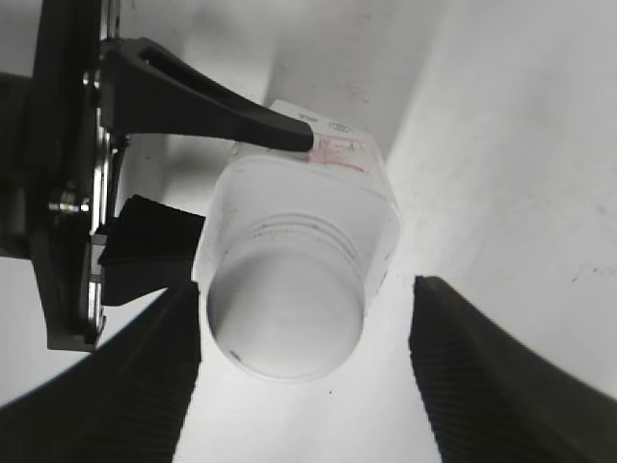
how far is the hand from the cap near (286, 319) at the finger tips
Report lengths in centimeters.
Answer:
0.6 cm.
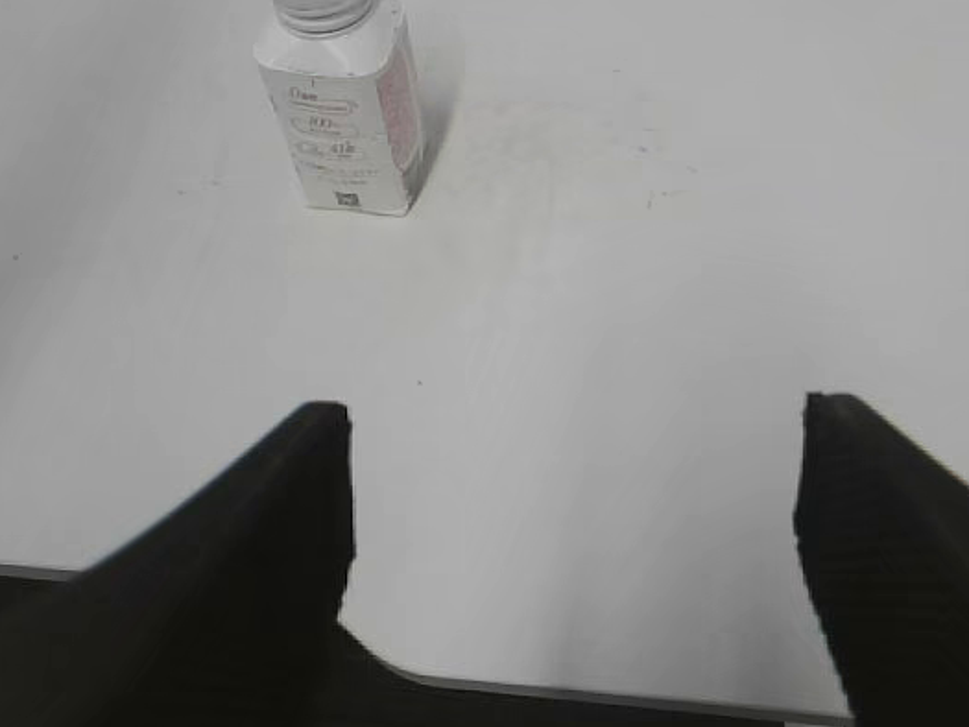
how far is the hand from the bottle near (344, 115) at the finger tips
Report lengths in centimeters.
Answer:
30.4 cm.
